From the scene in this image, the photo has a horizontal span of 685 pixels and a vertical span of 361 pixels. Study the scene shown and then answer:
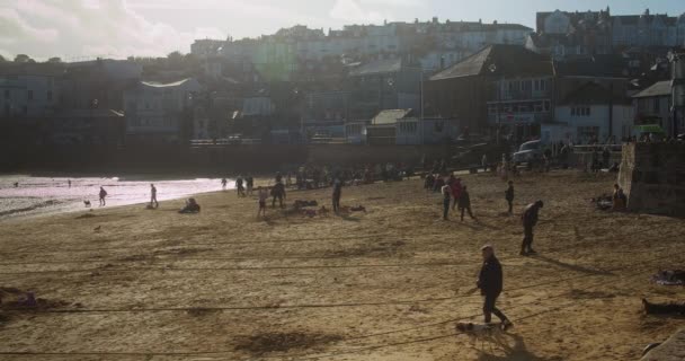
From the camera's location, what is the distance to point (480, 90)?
206 ft

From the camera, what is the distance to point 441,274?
14.8 meters

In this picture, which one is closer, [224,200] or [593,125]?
[224,200]

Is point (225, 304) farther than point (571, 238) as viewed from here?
No

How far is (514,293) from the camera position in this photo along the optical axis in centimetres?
1278

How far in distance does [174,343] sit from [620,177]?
19047 mm

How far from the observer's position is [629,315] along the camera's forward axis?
10844 mm

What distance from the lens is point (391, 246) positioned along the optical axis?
61.8 ft

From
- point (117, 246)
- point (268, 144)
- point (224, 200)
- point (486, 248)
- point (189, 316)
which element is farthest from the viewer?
point (268, 144)

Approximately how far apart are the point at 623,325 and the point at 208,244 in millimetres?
13713

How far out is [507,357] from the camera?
9.49m

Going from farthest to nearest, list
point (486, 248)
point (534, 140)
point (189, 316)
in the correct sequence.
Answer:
point (534, 140)
point (189, 316)
point (486, 248)

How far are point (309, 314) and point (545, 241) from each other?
8.47 m

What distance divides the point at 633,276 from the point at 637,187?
9.36 meters

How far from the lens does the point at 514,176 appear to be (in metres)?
36.3

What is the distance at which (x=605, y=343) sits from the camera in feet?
31.6

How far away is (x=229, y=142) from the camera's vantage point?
74.6 metres

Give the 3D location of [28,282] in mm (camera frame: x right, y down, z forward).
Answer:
(-7637, 2482, 16641)

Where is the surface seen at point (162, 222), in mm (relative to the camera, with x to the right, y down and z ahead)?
(-7397, 1739, 28141)

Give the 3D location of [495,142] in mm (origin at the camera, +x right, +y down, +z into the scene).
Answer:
(11570, -2860, 51812)

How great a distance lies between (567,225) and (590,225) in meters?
0.68

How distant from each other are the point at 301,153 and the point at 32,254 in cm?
4888
